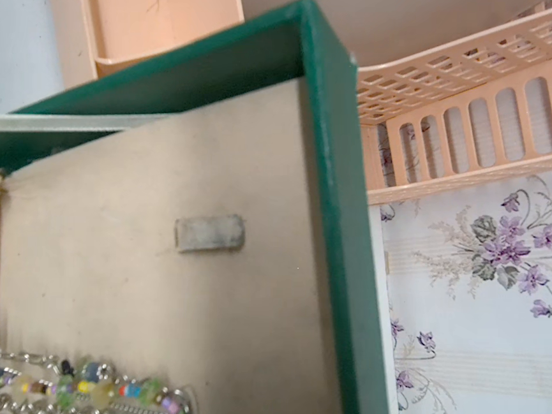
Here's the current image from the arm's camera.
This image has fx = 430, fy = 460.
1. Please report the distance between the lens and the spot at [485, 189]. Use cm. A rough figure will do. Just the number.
44
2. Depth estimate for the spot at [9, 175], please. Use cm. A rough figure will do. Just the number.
14
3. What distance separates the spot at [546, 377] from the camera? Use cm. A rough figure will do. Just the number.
39
